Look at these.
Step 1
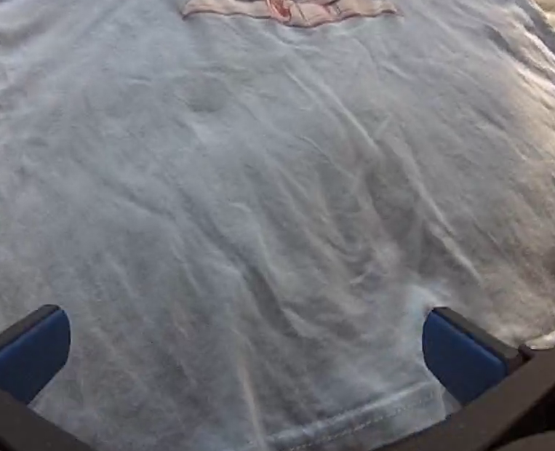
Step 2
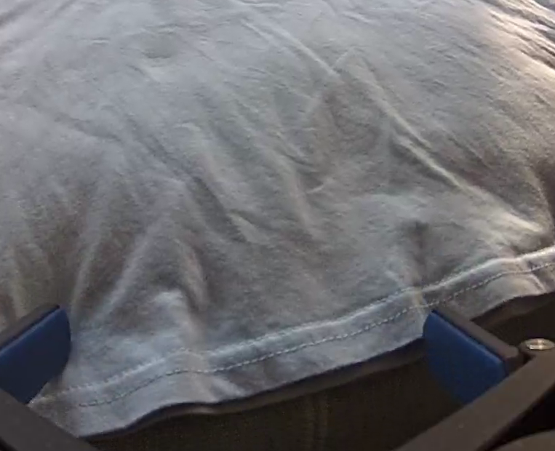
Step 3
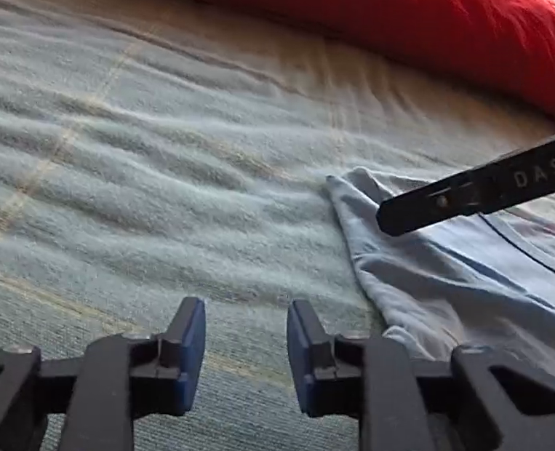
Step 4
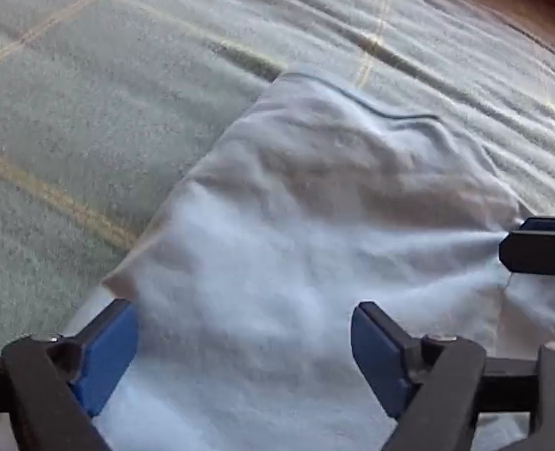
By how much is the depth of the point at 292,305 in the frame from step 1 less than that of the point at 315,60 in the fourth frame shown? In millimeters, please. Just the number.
132

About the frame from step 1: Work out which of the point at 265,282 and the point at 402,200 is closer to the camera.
point at 265,282

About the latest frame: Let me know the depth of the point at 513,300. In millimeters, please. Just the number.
224

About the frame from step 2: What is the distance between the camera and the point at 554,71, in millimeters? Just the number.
249

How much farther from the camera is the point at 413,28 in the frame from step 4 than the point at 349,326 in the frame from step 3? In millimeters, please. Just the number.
183

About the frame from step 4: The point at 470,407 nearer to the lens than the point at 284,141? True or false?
True.

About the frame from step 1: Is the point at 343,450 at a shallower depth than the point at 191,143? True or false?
True.

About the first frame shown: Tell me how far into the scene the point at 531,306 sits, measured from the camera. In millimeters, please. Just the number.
214

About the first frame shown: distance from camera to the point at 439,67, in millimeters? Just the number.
279

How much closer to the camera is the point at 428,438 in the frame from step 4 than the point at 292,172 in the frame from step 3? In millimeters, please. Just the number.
253

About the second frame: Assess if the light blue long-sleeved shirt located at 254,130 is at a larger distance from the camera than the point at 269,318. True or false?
True.

